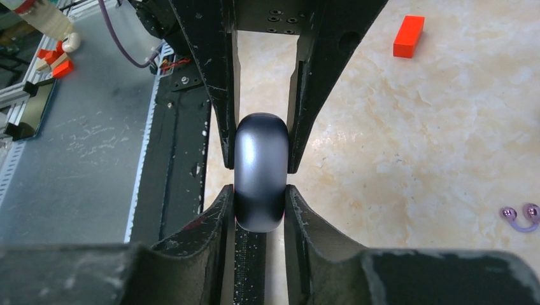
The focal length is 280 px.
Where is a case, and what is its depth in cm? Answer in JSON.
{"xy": [259, 166], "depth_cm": 12.7}
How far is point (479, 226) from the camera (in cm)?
27.4
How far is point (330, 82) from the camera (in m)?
0.114
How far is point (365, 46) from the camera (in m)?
0.405
